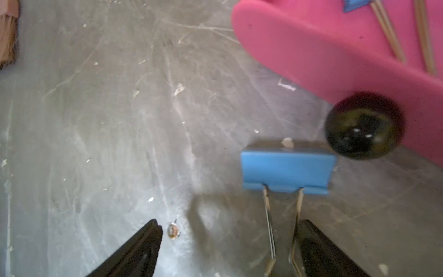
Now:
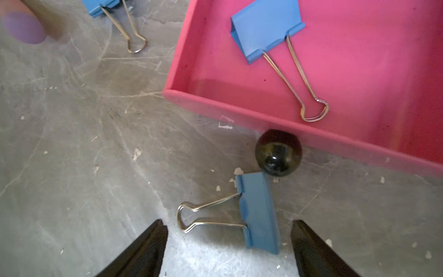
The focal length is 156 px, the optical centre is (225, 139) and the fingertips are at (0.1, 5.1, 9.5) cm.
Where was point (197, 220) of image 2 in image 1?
[223, 177]
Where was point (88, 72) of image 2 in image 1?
out of view
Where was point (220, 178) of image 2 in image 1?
[262, 142]
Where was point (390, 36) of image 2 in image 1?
out of view
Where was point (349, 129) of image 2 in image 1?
out of view
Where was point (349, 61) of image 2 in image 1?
out of view
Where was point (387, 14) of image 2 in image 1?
out of view
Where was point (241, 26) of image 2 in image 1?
out of view
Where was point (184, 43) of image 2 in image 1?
out of view
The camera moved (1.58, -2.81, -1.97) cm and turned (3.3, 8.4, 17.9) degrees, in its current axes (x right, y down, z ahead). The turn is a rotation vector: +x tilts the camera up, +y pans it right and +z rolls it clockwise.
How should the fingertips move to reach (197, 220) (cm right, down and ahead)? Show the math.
In image 1: (223, 177)
Lens distortion: small, but non-square pixels can throw off triangulation
Estimated depth ≈ 13.2 cm
Right of the camera ≈ -2.5 cm
Down from the camera ≈ 6.4 cm
From the fingertips = (right, down, depth) - fingertips = (-2.5, 6.4, 13.2) - (0.1, 5.1, 9.5) = (-2.6, 1.3, 3.7) cm
Between the fingers? no
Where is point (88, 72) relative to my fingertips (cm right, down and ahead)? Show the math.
In image 1: out of view, so can't triangulate
Estimated depth ≈ 16.4 cm
Right of the camera ≈ -14.6 cm
Down from the camera ≈ -6.5 cm
From the fingertips = (right, down, depth) - fingertips = (-14.6, -6.5, 16.4) - (0.1, 5.1, 9.5) = (-14.7, -11.6, 6.9) cm
Between the fingers? no
